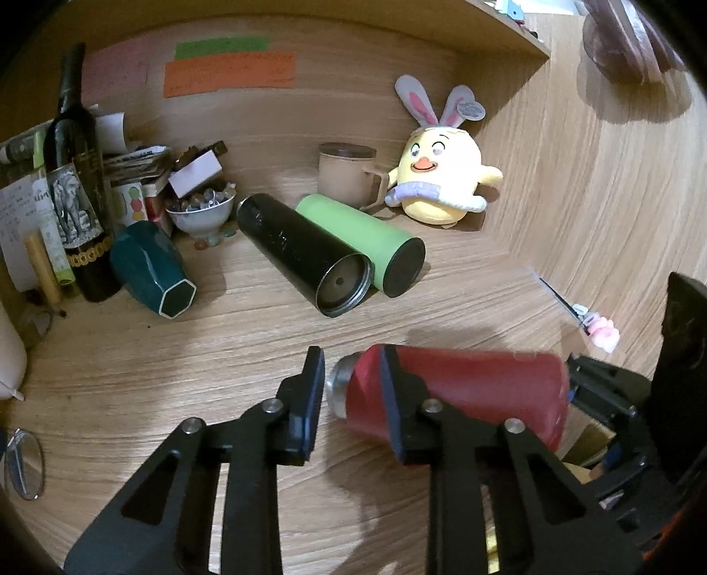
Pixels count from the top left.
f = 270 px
In a nearest-first ordering of the beige mug and the black tumbler @ (335, 276) by distance from the camera, would placing the black tumbler @ (335, 276) second be wrong or correct? Answer: Wrong
When painting this scene from back to front, would the black tumbler @ (335, 276) be painted after the beige mug? Answer: Yes
